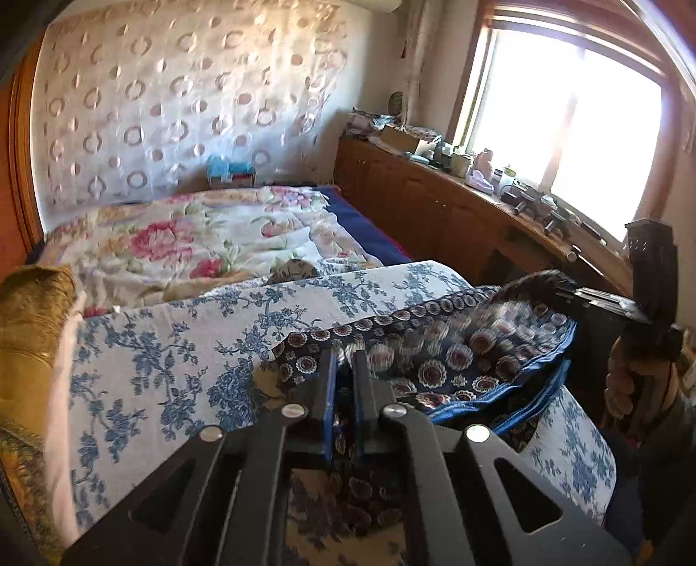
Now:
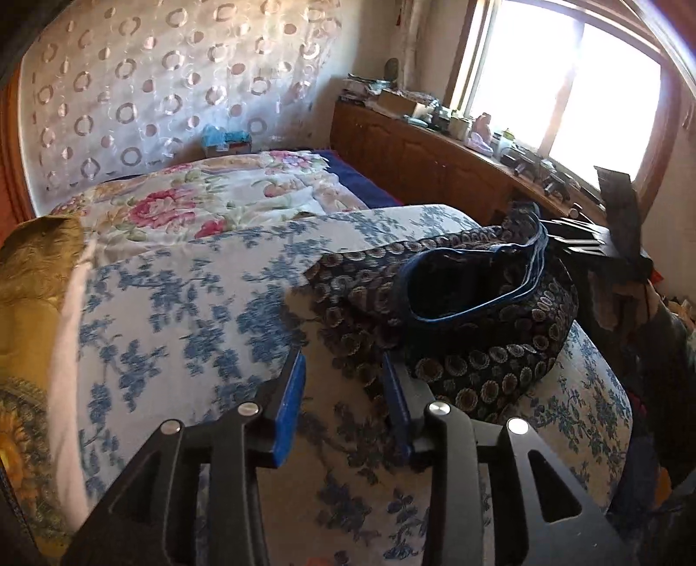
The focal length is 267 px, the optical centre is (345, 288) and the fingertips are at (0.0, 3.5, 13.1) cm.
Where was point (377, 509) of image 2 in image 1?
out of view
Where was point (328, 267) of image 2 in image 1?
[293, 347]
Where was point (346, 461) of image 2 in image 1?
[297, 529]
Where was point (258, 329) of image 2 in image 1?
[226, 403]
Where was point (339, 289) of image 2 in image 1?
[302, 371]
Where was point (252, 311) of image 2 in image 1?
[222, 385]
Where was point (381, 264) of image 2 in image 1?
[346, 343]
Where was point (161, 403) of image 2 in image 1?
[140, 460]
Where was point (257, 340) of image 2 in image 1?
[224, 414]
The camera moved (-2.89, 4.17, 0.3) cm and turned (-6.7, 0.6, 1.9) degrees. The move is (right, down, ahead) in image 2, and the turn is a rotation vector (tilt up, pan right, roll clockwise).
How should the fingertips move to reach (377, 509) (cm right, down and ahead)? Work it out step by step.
Match in image 1: out of view, so can't triangulate
Depth by eye ≈ 11.3 cm
Right of the camera ≈ 1.8 cm
Down from the camera ≈ 12.6 cm
From the fingertips = (right, down, depth) - fingertips = (1.8, 12.6, 11.3) - (0.0, 3.5, 13.1) = (1.8, 9.1, -1.8) cm
If I closed now, would that point be between the fingertips? no
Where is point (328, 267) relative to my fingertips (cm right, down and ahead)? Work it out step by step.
Match in image 1: (293, 347)
Lens distortion: small
With the camera's turn undone = (293, 347) rotated by (6.7, -0.6, -1.9) degrees = (293, 317)
Parallax in y = 317 - 267 = 50 px
Pixels from centre = 317 - 288 = 29 px
Depth = (focal length · move down - pixels from centre · move ahead) / parallax = (267 · 4.17 - 29 · 0.3) / 50 = (1113.39 - 8.7) / 50 = 1104.69 / 50 = 22.1 cm
Right of the camera = (x - centre x) · depth / focal length = (328 - 345) · 22.1 / 267 = -1.4 cm
Down from the camera = (y - centre y) · depth / focal length = (267 - 288) · 22.1 / 267 = -1.7 cm
From the fingertips = (right, down, depth) - fingertips = (-1.4, -1.7, 22.1) - (0.0, 3.5, 13.1) = (-1.4, -5.2, 9.0) cm
If I closed now, would that point be between the fingertips? no
